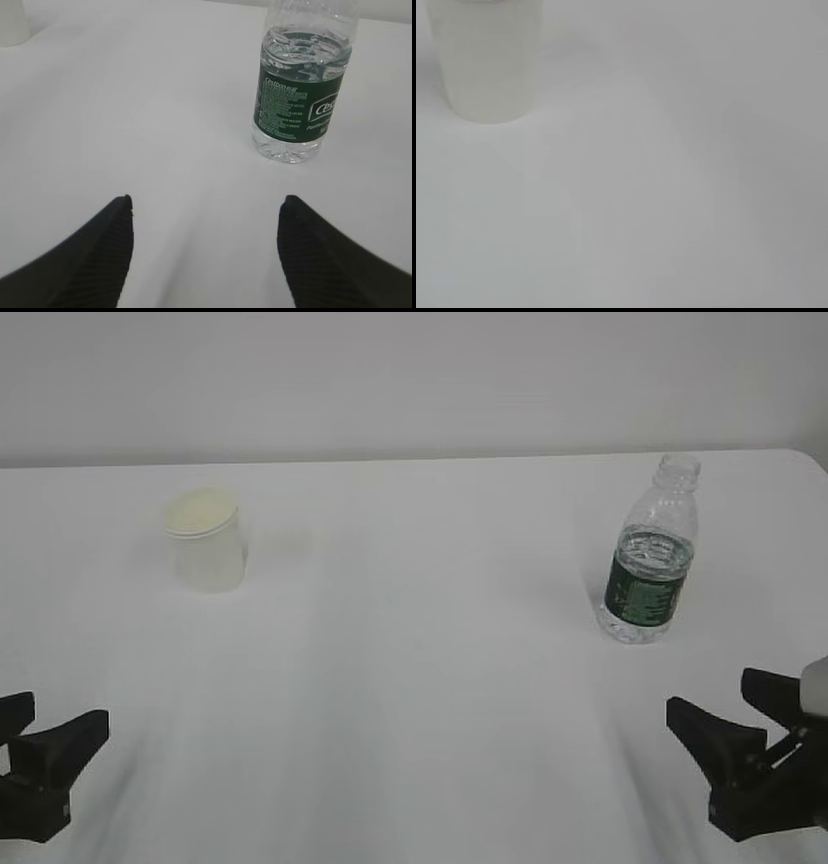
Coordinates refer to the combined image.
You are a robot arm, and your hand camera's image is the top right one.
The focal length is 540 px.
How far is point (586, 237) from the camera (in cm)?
25.6
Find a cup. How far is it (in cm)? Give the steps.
Position in the image: (484, 41)
Endpoints: (436, 46), (538, 46)
Span in the image = 538 − 436 = 102 px
Physical span ≈ 5.4 cm
Depth = focal length × physical span ÷ span in the image = 540 × 5.4 ÷ 102 = 28.6 cm
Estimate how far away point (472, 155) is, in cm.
29.4
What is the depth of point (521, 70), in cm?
29.7
